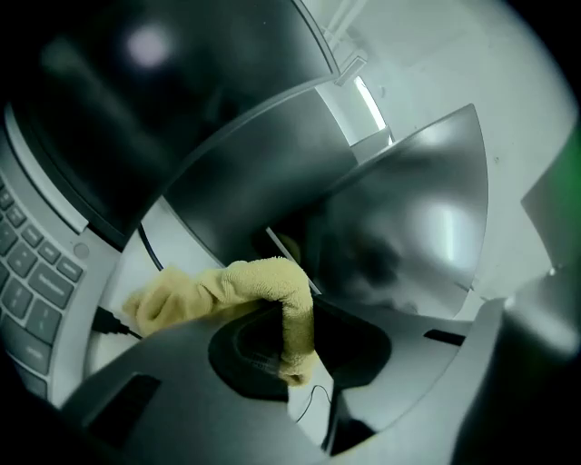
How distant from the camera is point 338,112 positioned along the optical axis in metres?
2.06

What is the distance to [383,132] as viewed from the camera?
1611 mm

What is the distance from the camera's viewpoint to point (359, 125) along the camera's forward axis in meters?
2.19

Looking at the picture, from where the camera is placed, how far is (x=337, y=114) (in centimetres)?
208.6

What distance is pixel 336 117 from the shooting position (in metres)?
2.10

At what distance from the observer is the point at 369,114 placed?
2.11 metres
